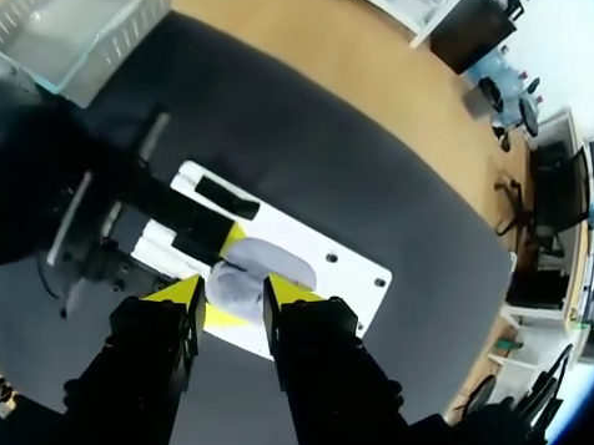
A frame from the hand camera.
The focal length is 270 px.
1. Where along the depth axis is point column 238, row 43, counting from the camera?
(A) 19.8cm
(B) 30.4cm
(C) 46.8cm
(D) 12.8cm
B
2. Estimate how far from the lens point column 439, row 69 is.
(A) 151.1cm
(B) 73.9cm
A
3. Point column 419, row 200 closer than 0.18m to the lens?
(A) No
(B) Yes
A
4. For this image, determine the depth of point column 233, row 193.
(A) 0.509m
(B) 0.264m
B
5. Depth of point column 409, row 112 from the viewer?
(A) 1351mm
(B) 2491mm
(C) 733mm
A
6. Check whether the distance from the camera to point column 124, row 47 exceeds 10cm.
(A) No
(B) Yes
B
